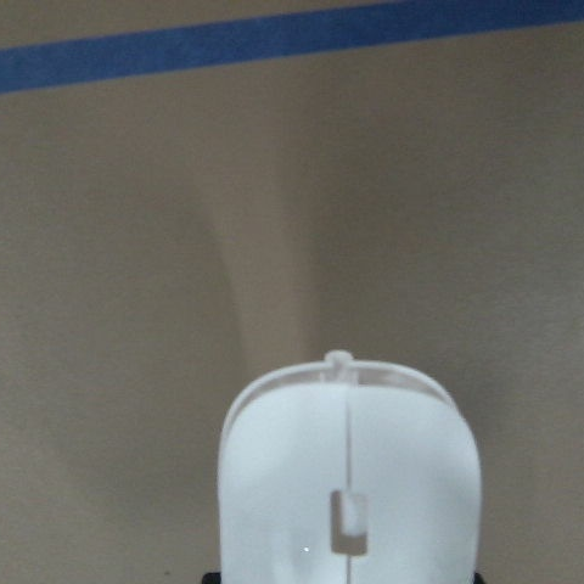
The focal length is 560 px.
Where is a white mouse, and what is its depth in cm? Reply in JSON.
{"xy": [351, 479], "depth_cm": 12.5}
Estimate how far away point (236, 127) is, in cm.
15.3
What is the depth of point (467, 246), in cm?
17.2
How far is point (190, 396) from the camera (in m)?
0.183
